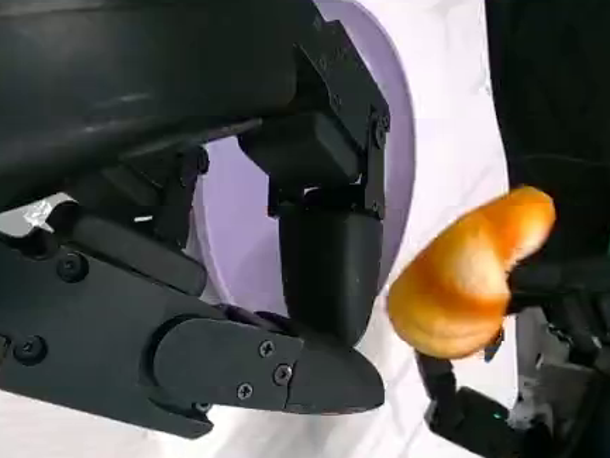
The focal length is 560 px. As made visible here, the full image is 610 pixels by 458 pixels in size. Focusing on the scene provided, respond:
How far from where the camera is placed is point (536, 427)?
27.7 cm

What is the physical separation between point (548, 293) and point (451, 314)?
0.07m

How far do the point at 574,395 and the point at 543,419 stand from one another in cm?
2.3

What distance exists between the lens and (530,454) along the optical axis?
0.27 metres

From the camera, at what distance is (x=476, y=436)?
11.36 inches

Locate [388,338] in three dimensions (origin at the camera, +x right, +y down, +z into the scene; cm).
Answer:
(6.9, 9.2, 45.9)

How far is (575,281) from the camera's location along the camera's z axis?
0.847 ft

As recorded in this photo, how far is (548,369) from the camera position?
282 millimetres

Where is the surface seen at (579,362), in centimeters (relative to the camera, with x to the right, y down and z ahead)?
(13.5, 6.6, 26.9)

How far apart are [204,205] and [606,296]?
18.9cm

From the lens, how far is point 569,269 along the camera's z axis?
260 mm

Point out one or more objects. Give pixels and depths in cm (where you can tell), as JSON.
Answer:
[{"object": "held bread", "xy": [461, 276], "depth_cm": 21.7}, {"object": "plate", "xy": [397, 124]}]

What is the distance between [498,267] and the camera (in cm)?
21.8

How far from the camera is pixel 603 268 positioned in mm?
260
